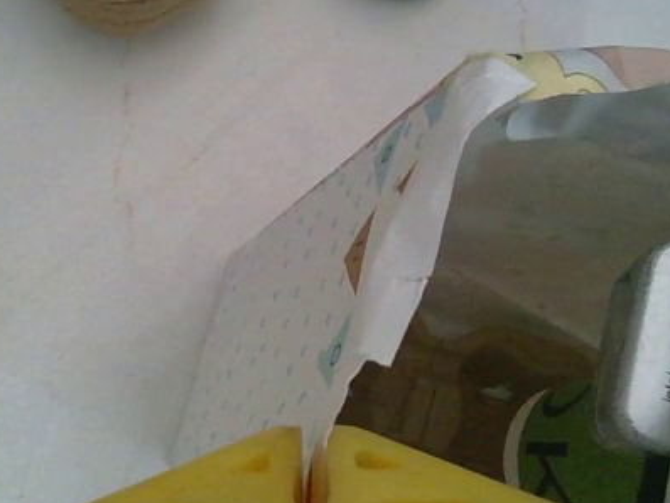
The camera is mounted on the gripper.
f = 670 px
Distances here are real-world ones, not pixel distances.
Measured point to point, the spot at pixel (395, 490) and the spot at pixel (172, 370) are 27.7 cm apart.
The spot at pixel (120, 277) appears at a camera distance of 33.2 cm.
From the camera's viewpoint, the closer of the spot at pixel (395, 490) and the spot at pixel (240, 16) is the spot at pixel (395, 490).
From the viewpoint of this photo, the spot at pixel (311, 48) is 38.4 cm away.
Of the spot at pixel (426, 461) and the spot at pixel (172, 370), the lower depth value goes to the spot at pixel (426, 461).
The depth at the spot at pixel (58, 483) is 31.0 cm.
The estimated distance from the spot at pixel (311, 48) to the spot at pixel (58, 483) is 26.7 cm.
